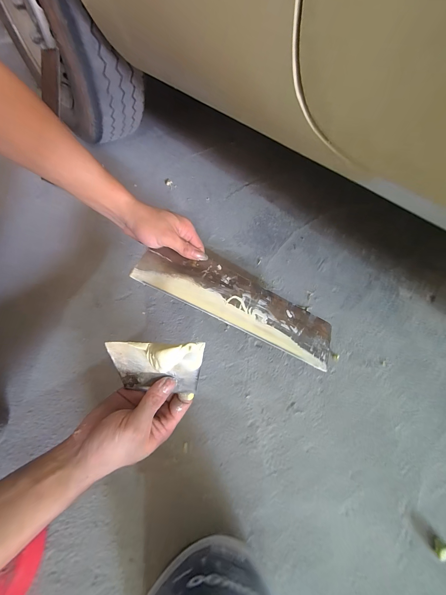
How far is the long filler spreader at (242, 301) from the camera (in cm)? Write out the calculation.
Edges: (144, 252), (330, 342)
True size ≈ 32.7 cm
Apparent size = √((330 - 144)² + (342 - 252)²) = 207 px
Focal length ≈ 230 px
Distance = focal length × true size / apparent size = 230 × 32.7 / 207 = 36.3 cm
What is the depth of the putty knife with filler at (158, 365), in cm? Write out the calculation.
Edges: (105, 346), (205, 347)
True size ≈ 11.3 cm
Apparent size = √((205 - 105)² + (347 - 346)²) = 100 px
Distance = focal length × true size / apparent size = 230 × 11.3 / 100 = 26.0 cm
